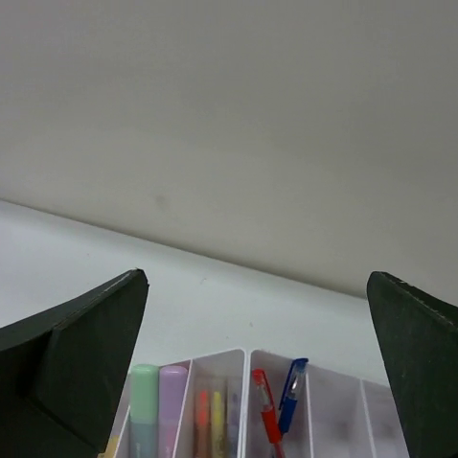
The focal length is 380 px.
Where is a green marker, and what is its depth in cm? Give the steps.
Position in the image: (144, 374)
Edge pixels: (130, 410), (157, 411)
Apparent size = sqrt((157 - 130)^2 + (411 - 410)^2) = 27 px
True size ≈ 2.3 cm
Distance = focal length * true size / apparent size = 380 * 2.3 / 27 = 32.4 cm
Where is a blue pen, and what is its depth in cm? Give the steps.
Position in the image: (294, 381)
Edge pixels: (280, 431), (302, 358)
Apparent size = sqrt((302 - 280)^2 + (431 - 358)^2) = 76 px
True size ≈ 6.4 cm
Distance = focal length * true size / apparent size = 380 * 6.4 / 76 = 32.0 cm
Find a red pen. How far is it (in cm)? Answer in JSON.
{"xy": [269, 414], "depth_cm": 30.0}
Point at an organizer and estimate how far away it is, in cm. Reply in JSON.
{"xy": [346, 419], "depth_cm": 34.8}
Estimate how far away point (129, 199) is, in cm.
56.9
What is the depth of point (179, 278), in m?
0.543
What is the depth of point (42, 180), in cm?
61.6
